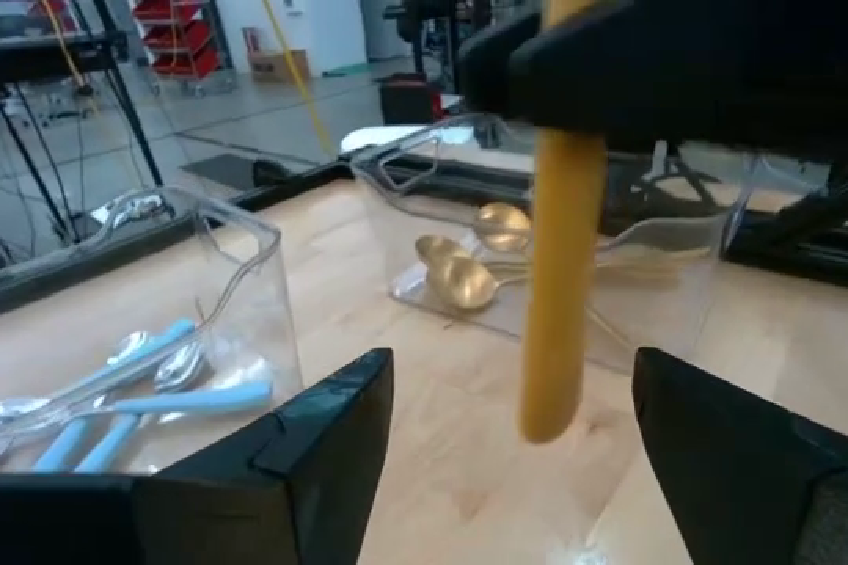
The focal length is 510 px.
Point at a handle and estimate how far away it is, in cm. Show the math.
Position in the image: (244, 397)
Edges: (131, 412), (270, 392)
Apparent size = sqrt((270 - 131)^2 + (412 - 392)^2) = 140 px
True size ≈ 7.9 cm
Depth = focal length * true size / apparent size = 510 * 7.9 / 140 = 28.8 cm
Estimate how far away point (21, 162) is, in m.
2.74
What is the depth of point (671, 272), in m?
0.39
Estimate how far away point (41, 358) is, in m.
0.37
